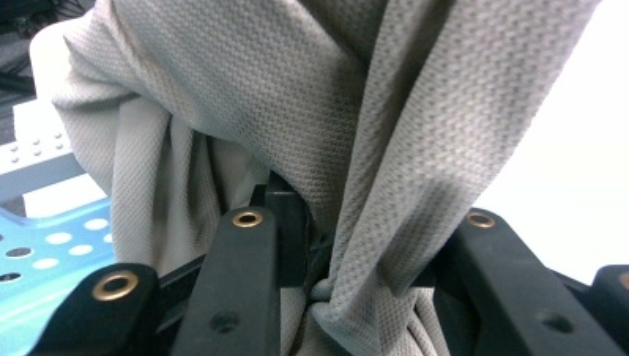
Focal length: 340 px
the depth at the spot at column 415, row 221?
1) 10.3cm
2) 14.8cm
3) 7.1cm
3) 7.1cm

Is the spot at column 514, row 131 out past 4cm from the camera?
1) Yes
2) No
1) Yes

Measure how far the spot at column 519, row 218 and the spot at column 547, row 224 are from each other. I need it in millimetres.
17mm.

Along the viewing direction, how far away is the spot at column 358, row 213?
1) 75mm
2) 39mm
1) 75mm

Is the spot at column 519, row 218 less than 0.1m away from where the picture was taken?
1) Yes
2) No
2) No

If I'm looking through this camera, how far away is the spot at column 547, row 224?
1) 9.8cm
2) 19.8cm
2) 19.8cm

